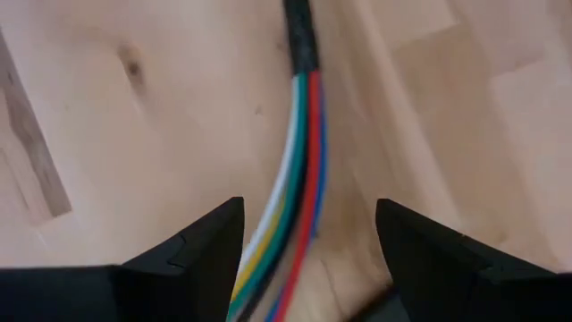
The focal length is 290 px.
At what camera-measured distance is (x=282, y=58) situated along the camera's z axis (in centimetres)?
15.8

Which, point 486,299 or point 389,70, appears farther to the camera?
point 389,70

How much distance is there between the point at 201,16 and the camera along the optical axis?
155 millimetres

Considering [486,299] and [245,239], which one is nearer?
[486,299]

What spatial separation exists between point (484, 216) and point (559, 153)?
0.209ft

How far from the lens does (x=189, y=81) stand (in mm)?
151

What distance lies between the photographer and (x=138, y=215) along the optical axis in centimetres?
14.3

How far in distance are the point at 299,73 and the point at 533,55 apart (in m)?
0.148

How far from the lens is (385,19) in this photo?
0.167 meters

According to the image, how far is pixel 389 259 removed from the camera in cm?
9.6

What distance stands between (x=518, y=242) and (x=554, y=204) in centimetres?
3.3

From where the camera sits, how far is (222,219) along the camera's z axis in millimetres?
84

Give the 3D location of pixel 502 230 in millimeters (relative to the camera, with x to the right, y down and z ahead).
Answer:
(123, 38, 164)

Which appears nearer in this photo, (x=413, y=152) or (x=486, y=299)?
(x=486, y=299)

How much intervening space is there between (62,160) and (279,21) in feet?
0.435

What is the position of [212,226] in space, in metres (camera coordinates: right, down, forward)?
(-0.021, 0.018, 0.080)

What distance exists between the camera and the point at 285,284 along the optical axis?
0.486 ft
